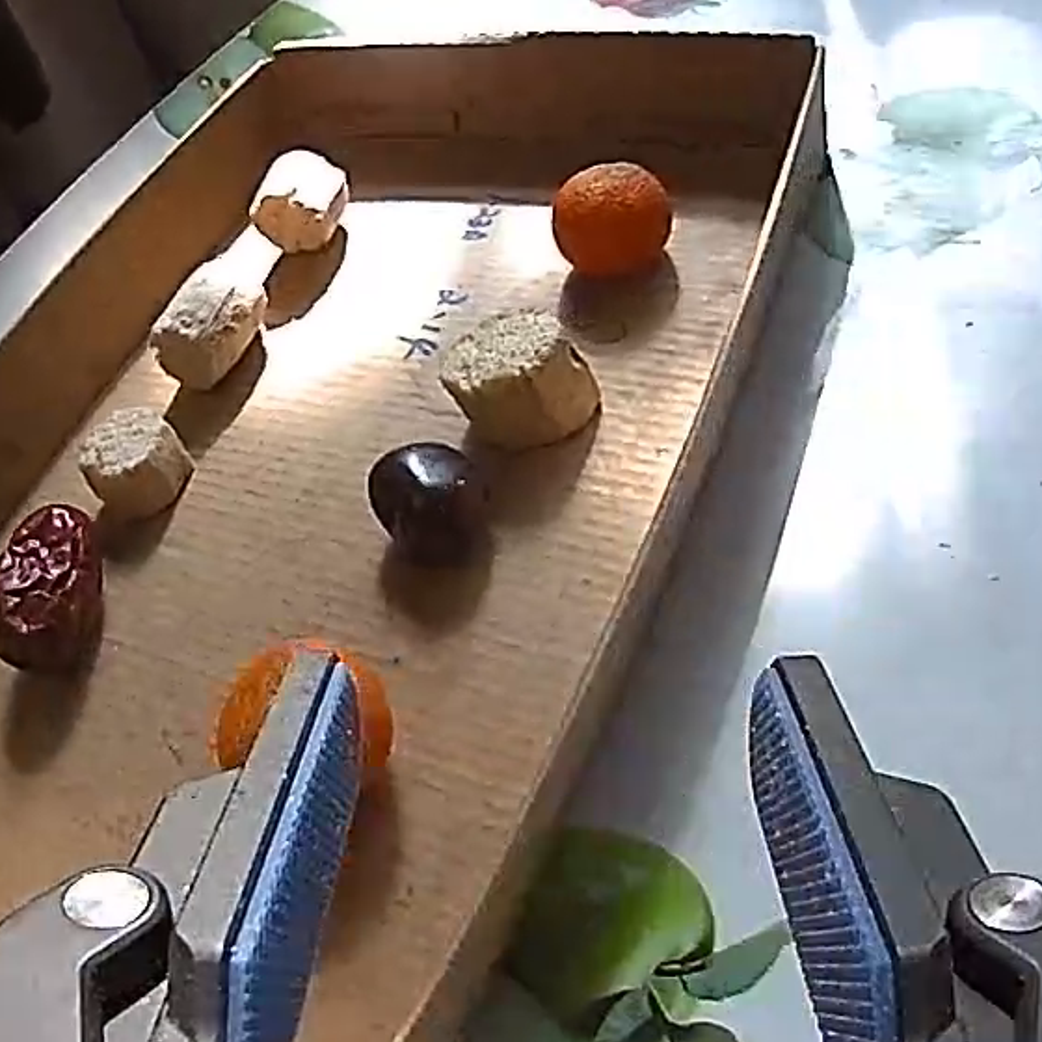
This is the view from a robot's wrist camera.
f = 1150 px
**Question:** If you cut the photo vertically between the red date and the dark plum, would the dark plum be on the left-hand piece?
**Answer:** No

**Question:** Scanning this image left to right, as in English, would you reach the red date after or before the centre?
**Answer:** Before

